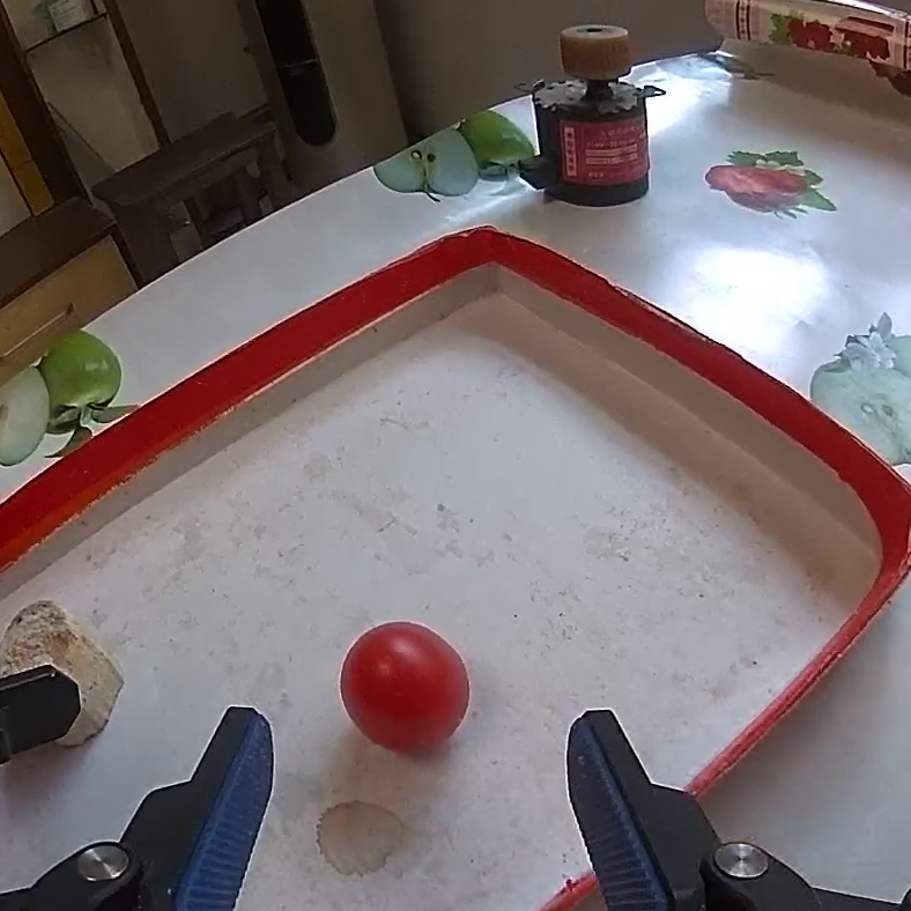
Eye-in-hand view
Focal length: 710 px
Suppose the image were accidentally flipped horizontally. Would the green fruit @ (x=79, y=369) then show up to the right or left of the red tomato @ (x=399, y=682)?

right

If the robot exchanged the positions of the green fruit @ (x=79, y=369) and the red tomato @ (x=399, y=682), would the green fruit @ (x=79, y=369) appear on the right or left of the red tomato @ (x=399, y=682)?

right

